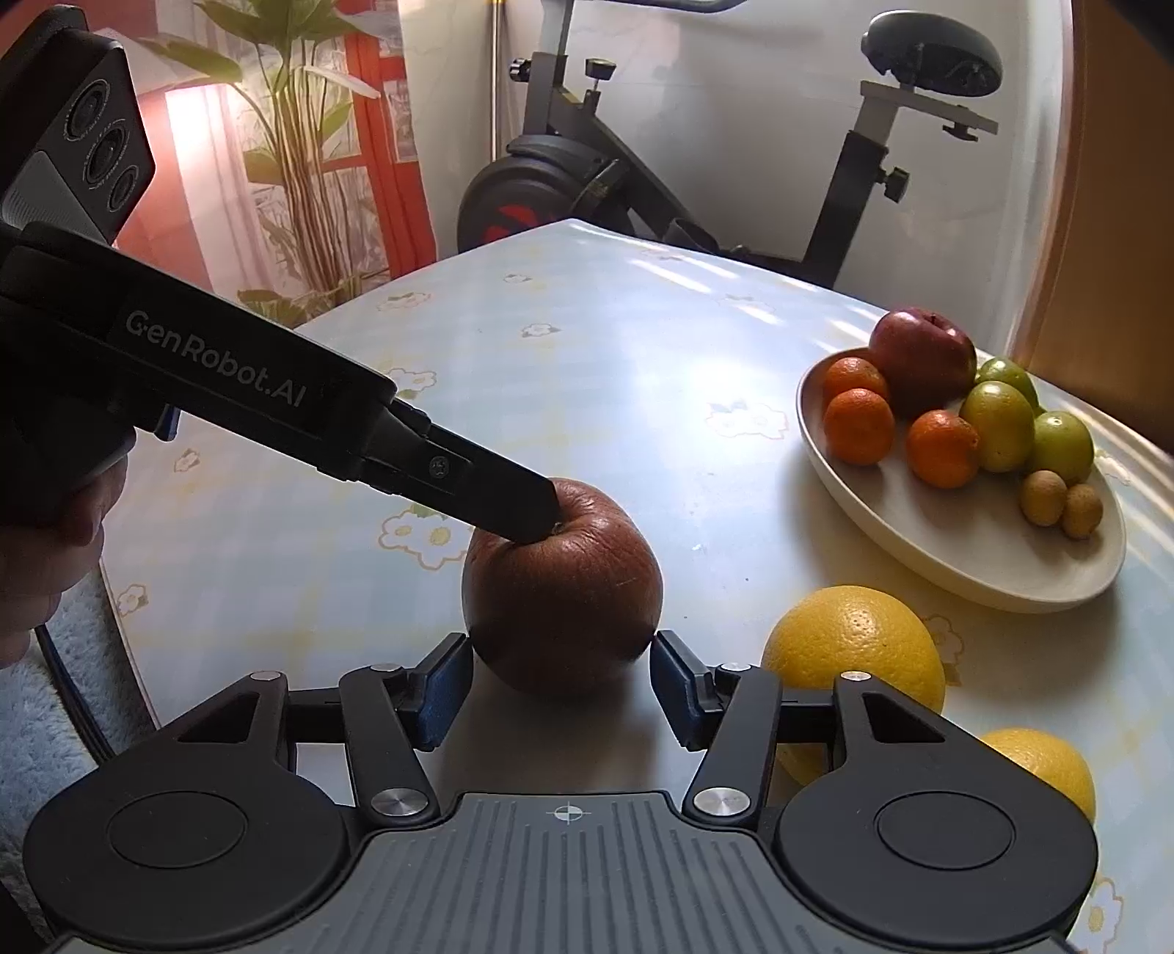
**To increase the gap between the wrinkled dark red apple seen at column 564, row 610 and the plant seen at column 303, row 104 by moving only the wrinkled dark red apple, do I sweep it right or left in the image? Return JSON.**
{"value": "right"}

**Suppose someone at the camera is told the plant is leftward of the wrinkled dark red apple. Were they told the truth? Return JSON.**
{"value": "yes"}

